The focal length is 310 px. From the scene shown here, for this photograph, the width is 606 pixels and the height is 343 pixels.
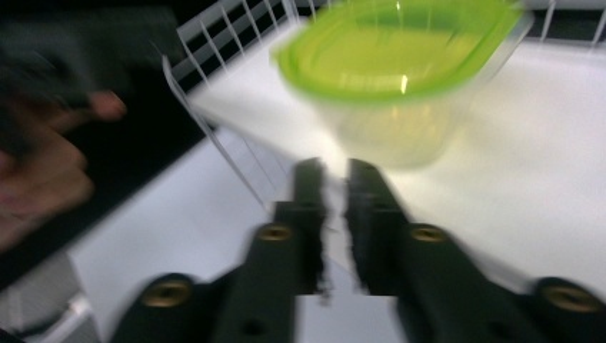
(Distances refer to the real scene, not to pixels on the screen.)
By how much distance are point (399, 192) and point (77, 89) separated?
5.90 inches

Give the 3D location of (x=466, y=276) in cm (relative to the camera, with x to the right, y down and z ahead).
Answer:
(3.1, 2.0, 5.9)

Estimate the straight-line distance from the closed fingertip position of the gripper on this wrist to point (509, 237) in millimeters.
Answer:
83

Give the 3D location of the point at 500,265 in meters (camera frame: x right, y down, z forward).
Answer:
(0.080, 0.038, 0.125)

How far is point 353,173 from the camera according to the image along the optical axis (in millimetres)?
108

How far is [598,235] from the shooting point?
0.120 metres

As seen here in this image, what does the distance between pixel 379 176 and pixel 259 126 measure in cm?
15.1

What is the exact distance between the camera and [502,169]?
15.1cm

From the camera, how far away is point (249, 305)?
0.052 meters

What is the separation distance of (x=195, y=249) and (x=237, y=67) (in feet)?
0.863

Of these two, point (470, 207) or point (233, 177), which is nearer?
point (470, 207)

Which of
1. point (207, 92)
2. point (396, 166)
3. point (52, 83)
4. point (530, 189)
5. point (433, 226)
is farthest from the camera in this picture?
point (207, 92)

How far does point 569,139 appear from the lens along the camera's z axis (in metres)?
0.150

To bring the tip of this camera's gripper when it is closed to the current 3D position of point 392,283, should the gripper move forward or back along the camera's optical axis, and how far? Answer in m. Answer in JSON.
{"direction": "back", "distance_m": 0.032}

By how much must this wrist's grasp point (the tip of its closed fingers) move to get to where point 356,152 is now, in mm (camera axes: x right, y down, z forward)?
(24, -18, 75)

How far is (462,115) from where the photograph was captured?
181mm

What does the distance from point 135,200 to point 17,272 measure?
0.220 metres

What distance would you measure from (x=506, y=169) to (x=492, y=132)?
2.7cm

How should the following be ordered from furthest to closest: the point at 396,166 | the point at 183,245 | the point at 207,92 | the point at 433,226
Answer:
1. the point at 183,245
2. the point at 207,92
3. the point at 396,166
4. the point at 433,226

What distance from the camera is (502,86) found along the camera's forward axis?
0.608 feet

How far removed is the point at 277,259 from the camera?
6.4 cm

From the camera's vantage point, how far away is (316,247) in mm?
81

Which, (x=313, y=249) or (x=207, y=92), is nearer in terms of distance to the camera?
(x=313, y=249)

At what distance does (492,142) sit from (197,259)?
383 millimetres

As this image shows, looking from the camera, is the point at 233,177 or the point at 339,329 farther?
the point at 233,177

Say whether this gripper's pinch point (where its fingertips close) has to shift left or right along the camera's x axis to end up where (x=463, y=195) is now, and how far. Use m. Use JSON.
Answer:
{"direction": "right", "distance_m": 0.068}

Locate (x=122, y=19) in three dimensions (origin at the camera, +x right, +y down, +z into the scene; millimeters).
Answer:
(-89, -75, 152)
